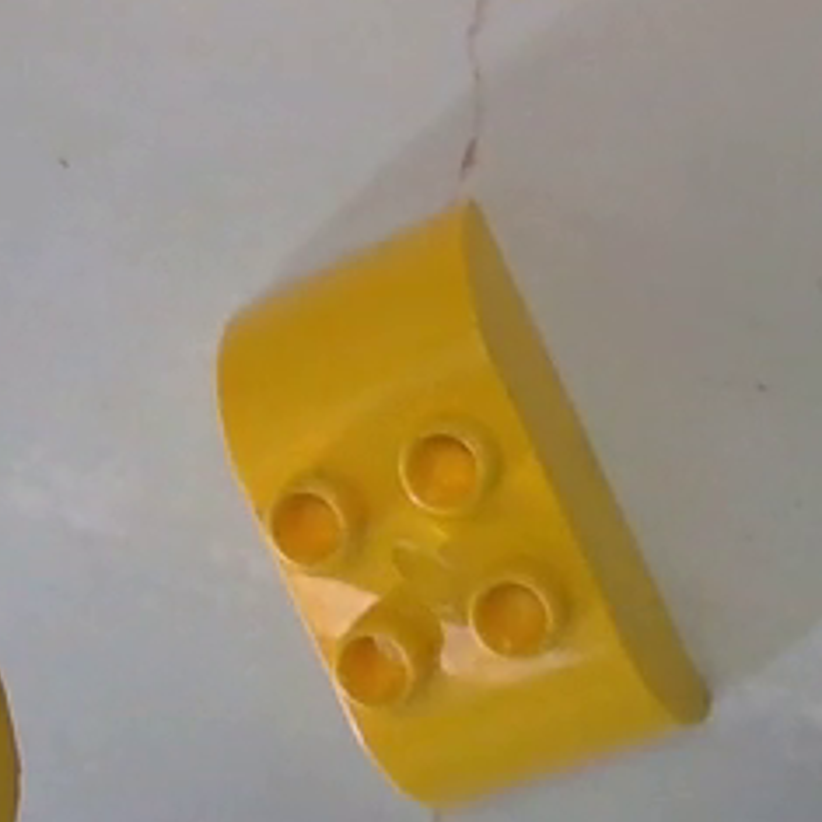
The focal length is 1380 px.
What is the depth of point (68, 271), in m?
0.169
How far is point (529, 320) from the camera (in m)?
0.154
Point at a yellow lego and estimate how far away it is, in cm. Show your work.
Location: (470, 582)
Edges: (324, 273), (556, 767)
Size in the image = sqrt((556 - 324)^2 + (767 - 273)^2) = 546 px
Real size ≈ 5.7 cm
Distance = focal length * real size / size in the image = 1380 * 5.7 / 546 = 14.4 cm
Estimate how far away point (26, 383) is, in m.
0.173
